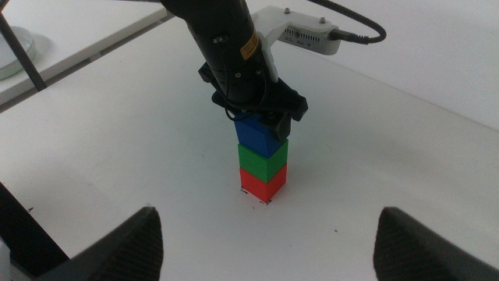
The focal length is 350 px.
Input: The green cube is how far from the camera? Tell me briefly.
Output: In camera coordinates, the green cube has a depth of 46.8 centimeters.
